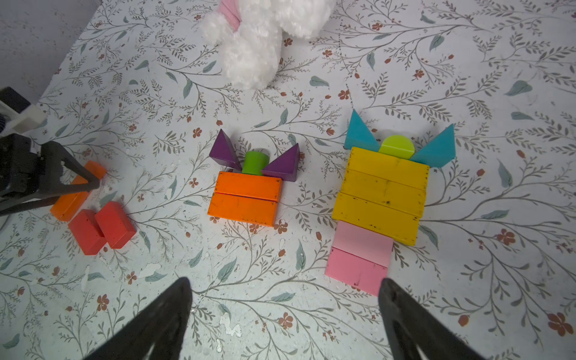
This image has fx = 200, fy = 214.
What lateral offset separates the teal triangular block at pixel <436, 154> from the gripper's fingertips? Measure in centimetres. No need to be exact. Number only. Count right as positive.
+17
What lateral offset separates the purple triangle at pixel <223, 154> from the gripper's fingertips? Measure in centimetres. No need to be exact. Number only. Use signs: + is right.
-9
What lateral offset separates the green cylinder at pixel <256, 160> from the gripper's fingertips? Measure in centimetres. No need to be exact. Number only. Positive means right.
-4
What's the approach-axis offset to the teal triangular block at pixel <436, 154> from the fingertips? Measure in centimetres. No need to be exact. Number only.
15
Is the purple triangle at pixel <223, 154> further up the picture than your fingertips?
yes
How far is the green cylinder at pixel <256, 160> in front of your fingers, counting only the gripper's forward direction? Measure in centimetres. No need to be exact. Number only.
19
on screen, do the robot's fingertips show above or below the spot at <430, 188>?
below
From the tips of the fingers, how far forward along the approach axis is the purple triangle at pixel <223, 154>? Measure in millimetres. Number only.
193
